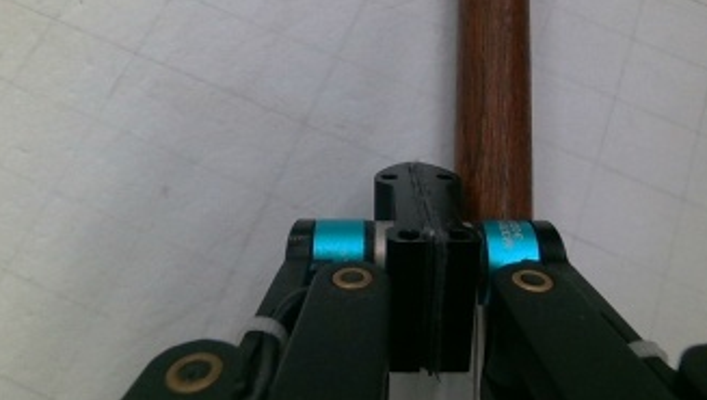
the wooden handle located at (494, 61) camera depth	9.1 cm
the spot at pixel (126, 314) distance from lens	10.6 cm
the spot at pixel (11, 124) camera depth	11.5 cm
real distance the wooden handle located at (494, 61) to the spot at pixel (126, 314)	9.6 cm
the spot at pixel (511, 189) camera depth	9.0 cm
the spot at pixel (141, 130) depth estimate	11.5 cm
